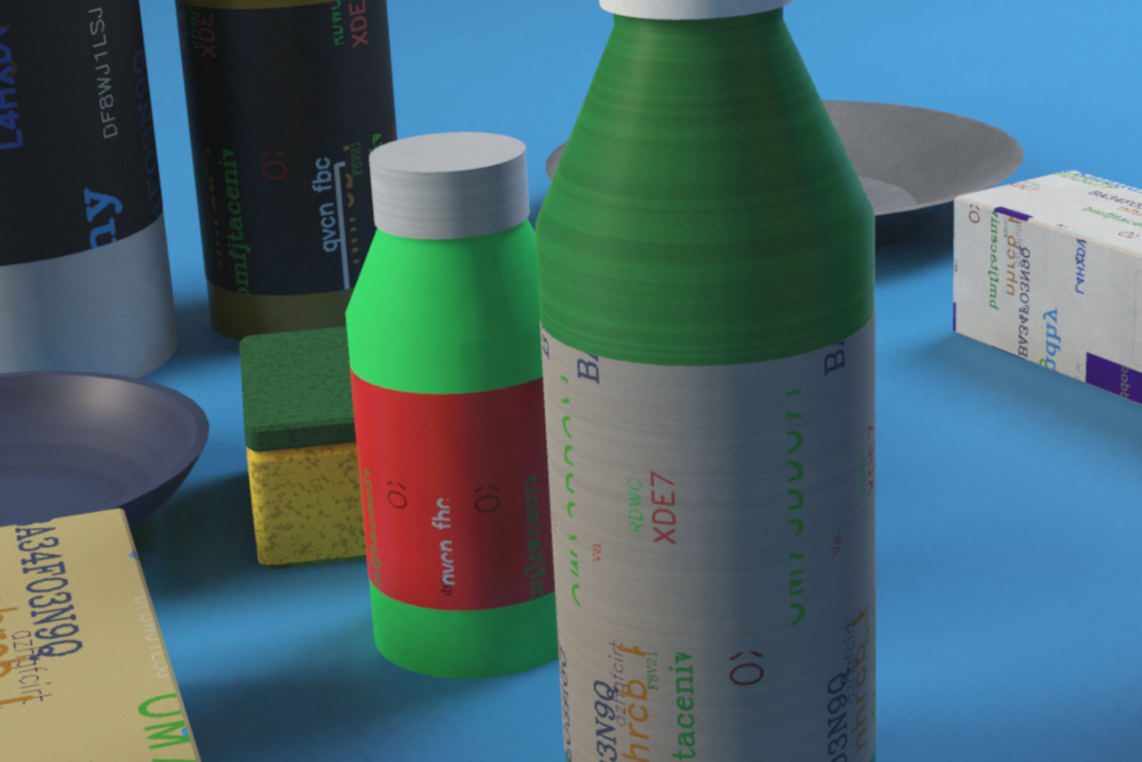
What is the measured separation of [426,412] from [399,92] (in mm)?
530

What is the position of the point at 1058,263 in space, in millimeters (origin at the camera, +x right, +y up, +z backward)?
(126, 30, -575)

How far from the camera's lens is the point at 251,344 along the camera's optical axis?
53.3 cm

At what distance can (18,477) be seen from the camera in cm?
54.2

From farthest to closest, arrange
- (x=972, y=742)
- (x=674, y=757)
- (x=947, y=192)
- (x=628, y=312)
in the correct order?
(x=947, y=192) > (x=972, y=742) > (x=674, y=757) > (x=628, y=312)

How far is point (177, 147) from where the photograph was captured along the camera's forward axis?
86.4cm

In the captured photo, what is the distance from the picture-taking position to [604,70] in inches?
13.40

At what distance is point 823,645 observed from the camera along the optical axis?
356 mm

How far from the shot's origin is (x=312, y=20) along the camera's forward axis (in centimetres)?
60.7

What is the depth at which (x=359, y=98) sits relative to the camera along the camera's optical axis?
62.2cm

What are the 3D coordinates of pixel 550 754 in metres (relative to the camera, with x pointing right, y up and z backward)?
(-0.004, -0.069, -0.412)

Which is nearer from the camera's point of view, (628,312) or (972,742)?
(628,312)

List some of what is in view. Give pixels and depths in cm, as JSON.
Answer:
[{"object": "bottle", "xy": [453, 411], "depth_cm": 42.2}]

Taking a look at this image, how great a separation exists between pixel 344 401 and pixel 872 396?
17.0cm

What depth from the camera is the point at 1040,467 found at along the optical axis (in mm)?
528

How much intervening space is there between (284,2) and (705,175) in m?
0.300

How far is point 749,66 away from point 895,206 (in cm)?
40.2

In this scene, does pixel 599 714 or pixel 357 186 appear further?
pixel 357 186
